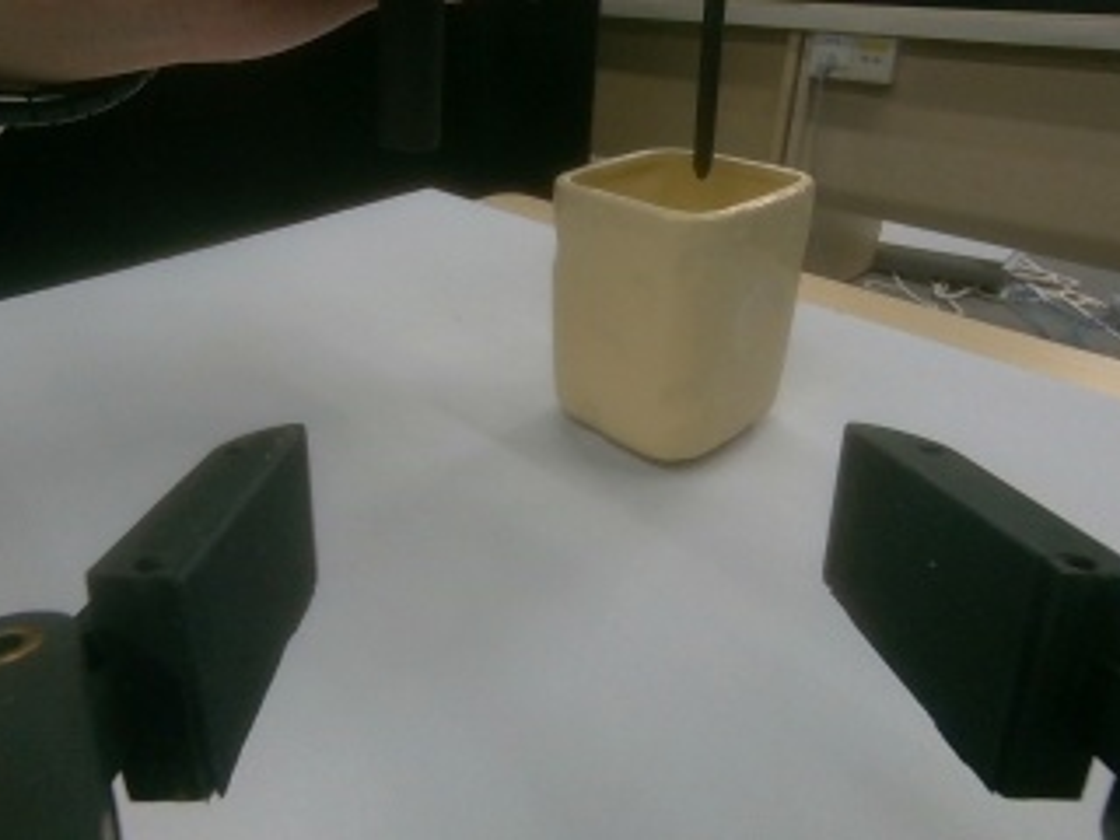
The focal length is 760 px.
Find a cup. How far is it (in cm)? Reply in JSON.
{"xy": [680, 246], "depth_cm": 27.1}
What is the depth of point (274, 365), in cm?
41.6
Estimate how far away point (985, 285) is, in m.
2.015
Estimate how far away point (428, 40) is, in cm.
27.2
